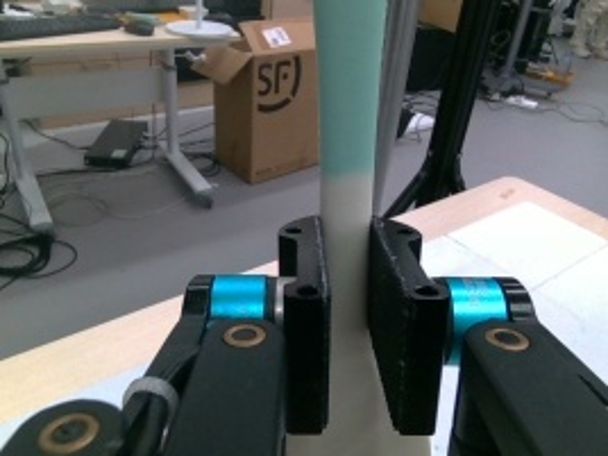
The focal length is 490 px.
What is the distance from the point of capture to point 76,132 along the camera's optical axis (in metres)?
2.395

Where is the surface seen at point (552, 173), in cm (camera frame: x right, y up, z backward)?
(124.6, 27.3, -248.2)

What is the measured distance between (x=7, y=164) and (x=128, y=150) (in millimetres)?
476

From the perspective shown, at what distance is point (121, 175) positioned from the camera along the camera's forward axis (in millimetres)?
2065

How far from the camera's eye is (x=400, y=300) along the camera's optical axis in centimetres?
8.0

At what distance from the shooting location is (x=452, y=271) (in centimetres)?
58.9

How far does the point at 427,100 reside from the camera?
3267 mm

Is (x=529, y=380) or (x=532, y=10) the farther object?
(x=532, y=10)

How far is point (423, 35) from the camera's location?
10.321ft

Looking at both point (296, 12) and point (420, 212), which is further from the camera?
point (296, 12)

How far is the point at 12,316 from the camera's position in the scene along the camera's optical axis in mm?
1329

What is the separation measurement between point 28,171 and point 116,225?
39.5 centimetres

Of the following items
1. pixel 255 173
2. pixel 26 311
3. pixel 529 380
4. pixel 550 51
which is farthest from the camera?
pixel 550 51

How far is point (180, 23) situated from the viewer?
1563mm

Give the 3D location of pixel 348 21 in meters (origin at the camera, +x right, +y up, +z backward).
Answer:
(0.007, 0.035, -0.083)

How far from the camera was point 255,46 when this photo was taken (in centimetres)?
181.1

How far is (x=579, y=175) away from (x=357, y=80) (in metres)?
2.760

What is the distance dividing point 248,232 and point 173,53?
2.431 ft

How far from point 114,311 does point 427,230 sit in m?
1.030

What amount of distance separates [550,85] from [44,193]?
365.4 centimetres

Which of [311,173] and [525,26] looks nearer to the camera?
[311,173]

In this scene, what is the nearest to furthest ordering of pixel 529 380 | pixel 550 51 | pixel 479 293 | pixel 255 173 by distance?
1. pixel 529 380
2. pixel 479 293
3. pixel 255 173
4. pixel 550 51

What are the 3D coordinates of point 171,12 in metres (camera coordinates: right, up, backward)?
(-0.453, 0.734, -1.667)
